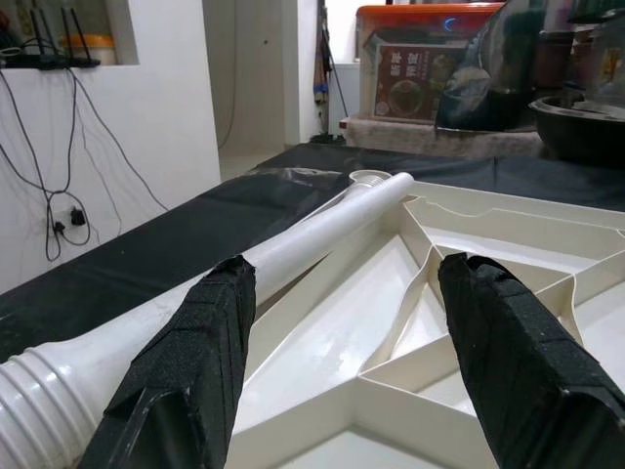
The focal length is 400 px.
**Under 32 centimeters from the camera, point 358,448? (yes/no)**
Yes

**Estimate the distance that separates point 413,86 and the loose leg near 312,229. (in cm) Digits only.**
84.0

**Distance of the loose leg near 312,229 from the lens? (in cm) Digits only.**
27.8

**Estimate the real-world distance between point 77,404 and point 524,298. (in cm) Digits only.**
15.5

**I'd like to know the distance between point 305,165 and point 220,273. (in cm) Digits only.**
56.5

